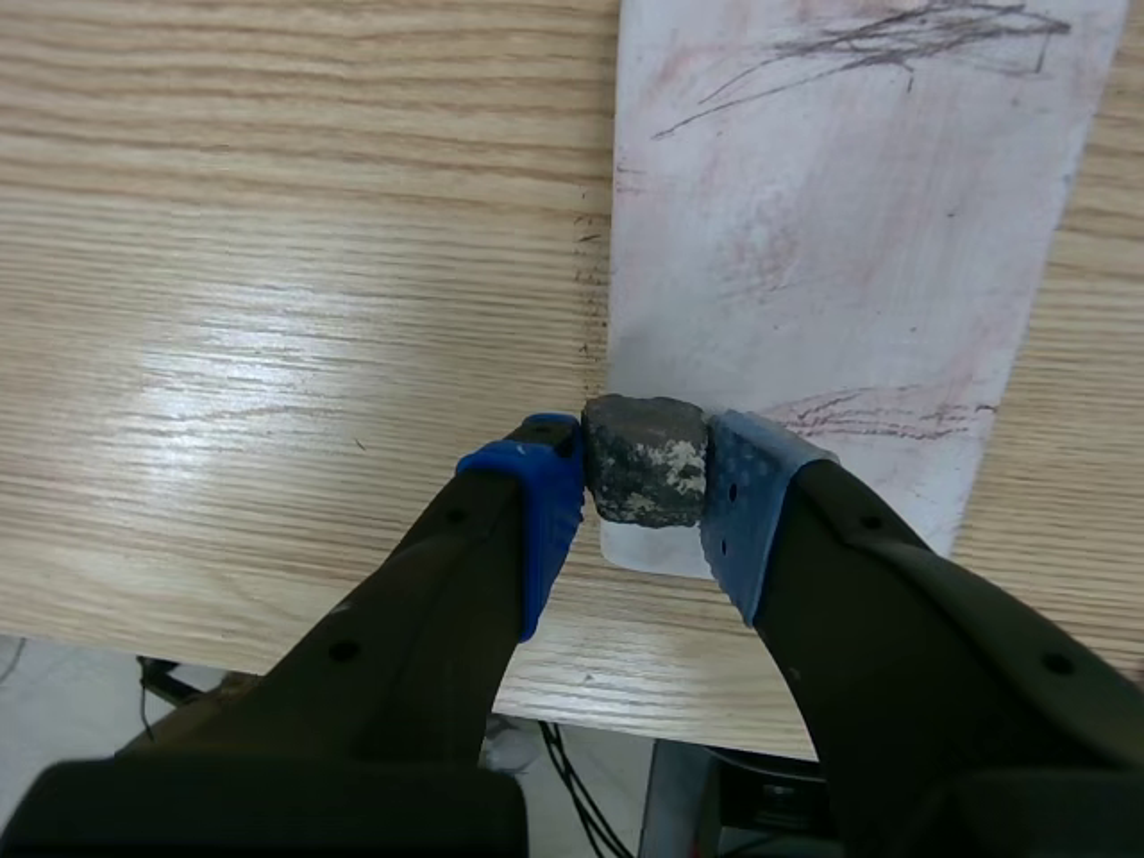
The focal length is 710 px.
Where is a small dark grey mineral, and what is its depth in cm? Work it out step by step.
Location: (647, 462)
Opposite edges: (584, 458), (704, 464)
Size in pixels = √((704 - 584)² + (464 - 458)²) = 120 px
True size ≈ 2.3 cm
Depth = focal length · true size / size in pixels = 710 · 2.3 / 120 = 13.6 cm
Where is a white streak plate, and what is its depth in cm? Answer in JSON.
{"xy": [841, 215], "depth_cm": 10.0}
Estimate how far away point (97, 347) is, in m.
0.142
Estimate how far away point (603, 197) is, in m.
0.113
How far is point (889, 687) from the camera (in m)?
0.090
